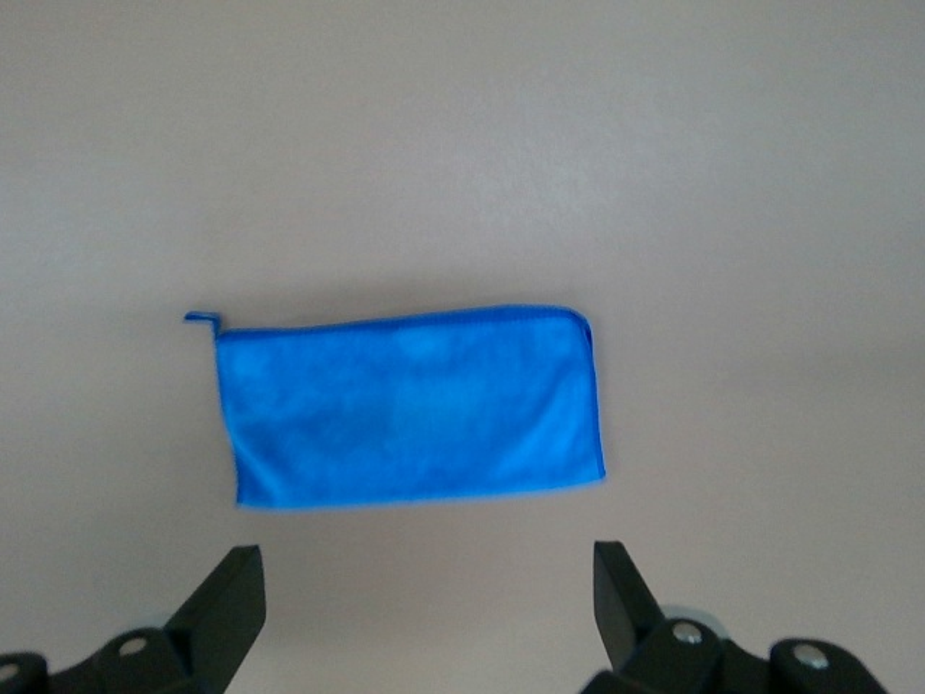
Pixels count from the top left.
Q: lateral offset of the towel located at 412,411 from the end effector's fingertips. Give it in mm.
Looks like 29 mm to the left.
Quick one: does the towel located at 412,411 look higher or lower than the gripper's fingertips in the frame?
In the frame, the towel located at 412,411 appears higher than the gripper's fingertips.
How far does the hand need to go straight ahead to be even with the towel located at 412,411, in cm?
Around 27.7 cm to go.
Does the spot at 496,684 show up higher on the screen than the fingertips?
No.
